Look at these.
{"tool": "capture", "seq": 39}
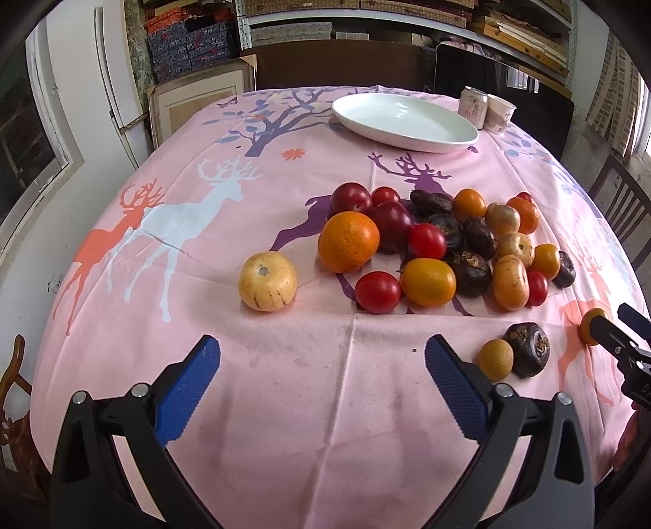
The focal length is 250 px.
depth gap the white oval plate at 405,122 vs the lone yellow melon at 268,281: 23 centimeters
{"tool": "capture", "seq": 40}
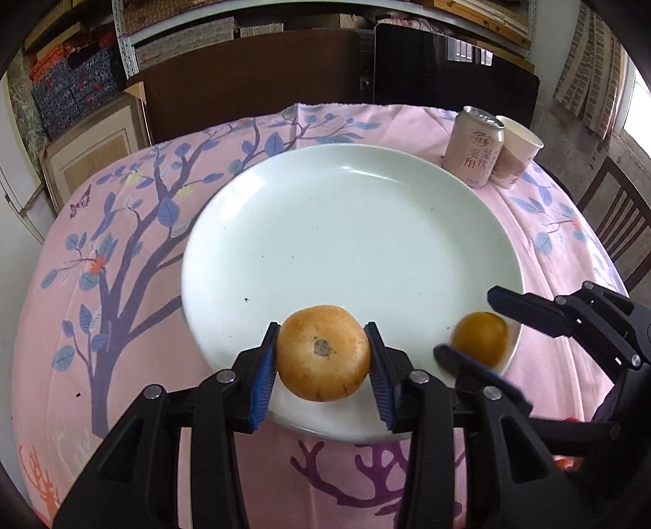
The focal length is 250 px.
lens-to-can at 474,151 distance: 22 centimeters
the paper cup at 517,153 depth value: 21 centimeters
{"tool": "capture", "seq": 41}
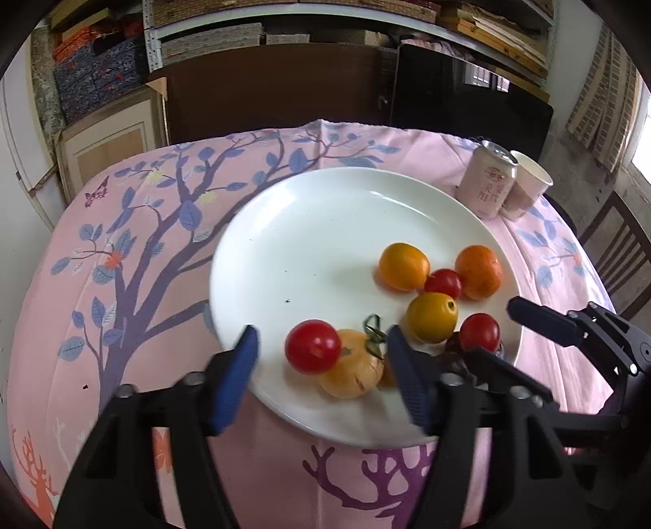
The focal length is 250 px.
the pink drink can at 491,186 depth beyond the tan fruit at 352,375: 11 centimeters
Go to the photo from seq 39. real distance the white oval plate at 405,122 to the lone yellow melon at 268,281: 40 centimeters
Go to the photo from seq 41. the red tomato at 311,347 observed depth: 12 centimeters
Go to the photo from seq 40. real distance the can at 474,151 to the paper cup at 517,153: 7 centimeters
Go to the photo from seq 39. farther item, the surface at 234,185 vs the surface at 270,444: the surface at 234,185
